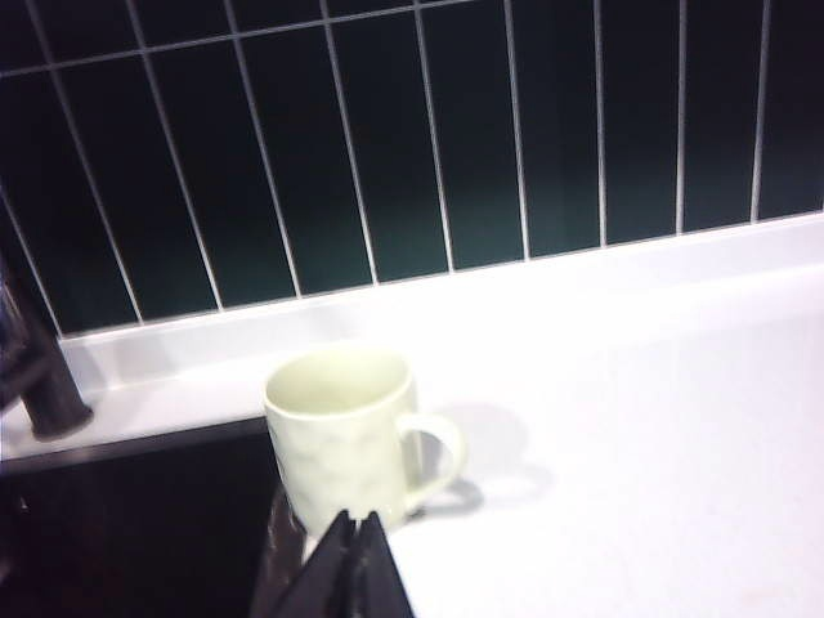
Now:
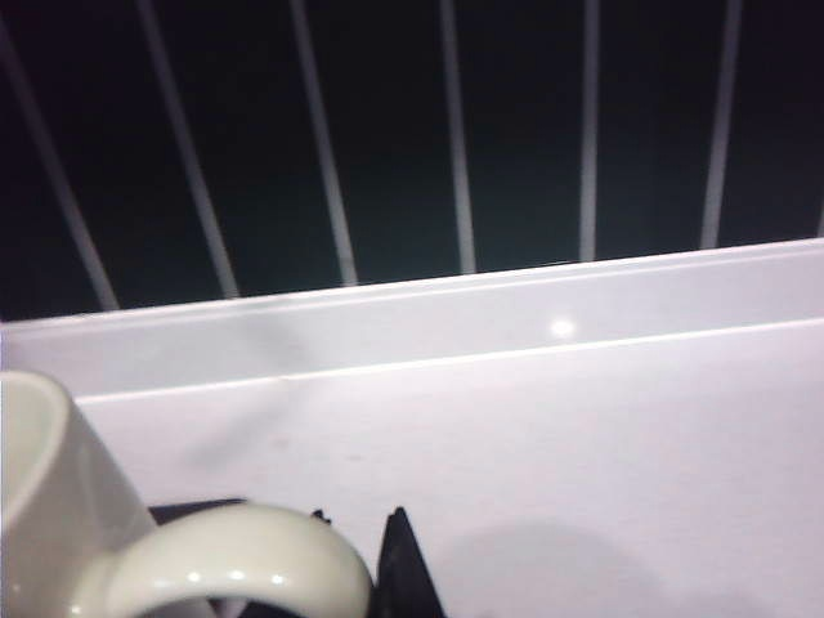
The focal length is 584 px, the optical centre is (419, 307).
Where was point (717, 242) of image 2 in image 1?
[606, 242]
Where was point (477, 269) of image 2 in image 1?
[455, 268]
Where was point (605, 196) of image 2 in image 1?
[533, 216]
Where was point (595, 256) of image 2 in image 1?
[530, 255]
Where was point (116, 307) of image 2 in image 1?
[224, 307]
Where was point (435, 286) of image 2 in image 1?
[430, 280]
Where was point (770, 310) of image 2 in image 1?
[646, 283]
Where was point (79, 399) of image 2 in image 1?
[198, 372]
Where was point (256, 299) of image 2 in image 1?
[317, 296]
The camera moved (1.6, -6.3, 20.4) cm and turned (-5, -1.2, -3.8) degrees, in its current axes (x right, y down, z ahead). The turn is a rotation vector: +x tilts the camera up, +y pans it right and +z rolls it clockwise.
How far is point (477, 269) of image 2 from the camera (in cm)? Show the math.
In image 1: (455, 268)
Lens distortion: small
With the camera's turn undone = (455, 268) rotated by (5, 1.2, 3.8) degrees = (472, 219)
Disparity in y = 219 - 269 = -50 px
Pixels from centre = 219 - 307 = -88 px
Depth = (focal length × move down - pixels from centre × move ahead) / disparity = (584 × (-6.3) - (-88) × 20.4) / (-50) = (-3679.2 - (-1795.2)) / (-50) = -1884 / (-50) = 37.7 cm
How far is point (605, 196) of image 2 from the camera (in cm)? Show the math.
In image 1: (533, 216)
Lens distortion: small
With the camera's turn undone = (533, 216) rotated by (5, 1.2, 3.8) degrees = (555, 171)
Disparity in x = 555 - 605 = -50 px
Pixels from centre = 555 - 419 = 136 px
Depth = (focal length × move right - pixels from centre × move ahead) / disparity = (584 × 1.6 - 136 × 20.4) / (-50) = (934.4 - 2774.4) / (-50) = -1840 / (-50) = 36.8 cm
